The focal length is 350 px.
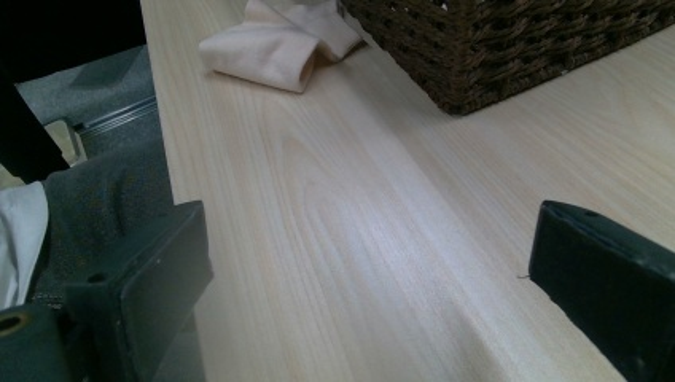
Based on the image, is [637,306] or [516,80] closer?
[637,306]

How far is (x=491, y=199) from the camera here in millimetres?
165

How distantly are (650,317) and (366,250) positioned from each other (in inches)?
4.18

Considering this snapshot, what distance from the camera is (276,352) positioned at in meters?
0.14

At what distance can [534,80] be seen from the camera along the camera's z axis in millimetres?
202

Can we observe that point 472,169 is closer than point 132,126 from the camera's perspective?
Yes

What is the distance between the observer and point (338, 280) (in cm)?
15.2

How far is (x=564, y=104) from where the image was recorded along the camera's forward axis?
0.637 ft

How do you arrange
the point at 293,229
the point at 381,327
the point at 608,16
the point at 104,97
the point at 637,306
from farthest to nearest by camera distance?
the point at 104,97 → the point at 608,16 → the point at 293,229 → the point at 381,327 → the point at 637,306

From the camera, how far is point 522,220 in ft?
0.51

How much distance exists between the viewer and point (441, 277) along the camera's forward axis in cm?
14.6

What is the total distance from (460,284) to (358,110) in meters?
0.12

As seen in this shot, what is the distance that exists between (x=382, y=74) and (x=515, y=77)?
7.9cm

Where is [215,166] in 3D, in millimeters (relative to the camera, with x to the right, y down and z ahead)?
(-71, -14, 202)

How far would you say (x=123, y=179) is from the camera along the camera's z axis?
305 mm

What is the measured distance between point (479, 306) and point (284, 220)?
0.10 metres

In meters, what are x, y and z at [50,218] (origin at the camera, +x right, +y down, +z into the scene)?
(-0.229, 0.023, 0.274)
